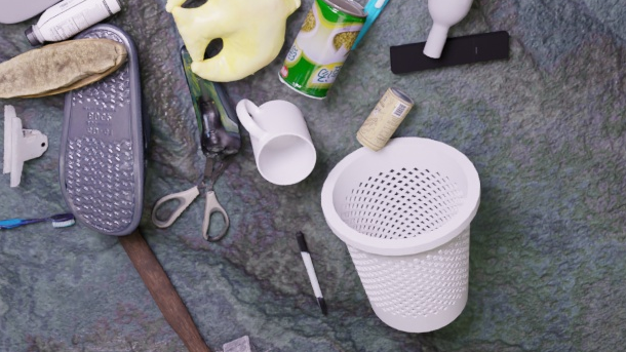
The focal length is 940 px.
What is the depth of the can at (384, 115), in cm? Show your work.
Edges: (403, 92), (365, 147)
True size parallel to the image plane ≈ 8.7 cm
Size in the image = √((403 - 365)² + (147 - 92)²) = 67 px
Depth = focal length · true size / size in the image = 940 · 8.7 / 67 = 122.1 cm
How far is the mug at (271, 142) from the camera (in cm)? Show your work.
Edges: (265, 102), (296, 184)
True size parallel to the image plane ≈ 11.0 cm
Size in the image = √((296 - 265)² + (184 - 102)²) = 88 px
Depth = focal length · true size / size in the image = 940 · 11.0 / 88 = 117.5 cm
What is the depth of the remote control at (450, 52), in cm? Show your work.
Edges: (389, 61), (510, 44)
True size parallel to the image plane ≈ 15.5 cm
Size in the image = √((510 - 389)² + (61 - 44)²) = 122 px
Depth = focal length · true size / size in the image = 940 · 15.5 / 122 = 119.4 cm
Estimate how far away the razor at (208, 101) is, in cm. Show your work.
Edges: (184, 46), (209, 156)
True size parallel to the image plane ≈ 14.2 cm
Size in the image = √((209 - 184)² + (156 - 46)²) = 113 px
Depth = focal length · true size / size in the image = 940 · 14.2 / 113 = 118.1 cm
